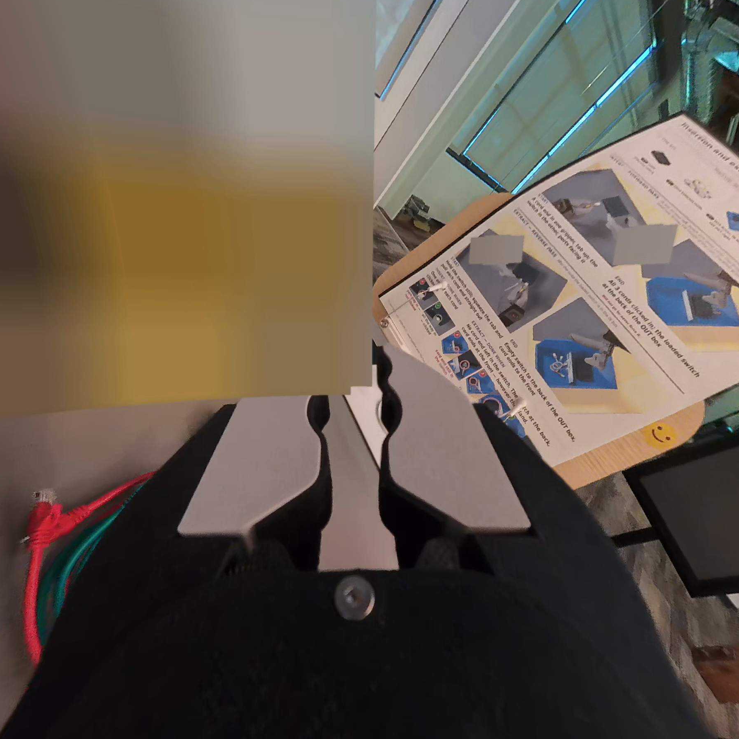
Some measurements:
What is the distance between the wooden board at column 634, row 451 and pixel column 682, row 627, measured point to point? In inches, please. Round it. 120
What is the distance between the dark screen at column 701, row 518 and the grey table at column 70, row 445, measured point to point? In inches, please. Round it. 40
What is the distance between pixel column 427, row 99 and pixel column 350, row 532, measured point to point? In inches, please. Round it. 140
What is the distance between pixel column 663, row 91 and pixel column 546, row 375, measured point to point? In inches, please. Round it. 267
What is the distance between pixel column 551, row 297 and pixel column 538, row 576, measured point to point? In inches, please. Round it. 15
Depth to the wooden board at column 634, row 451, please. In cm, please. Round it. 33
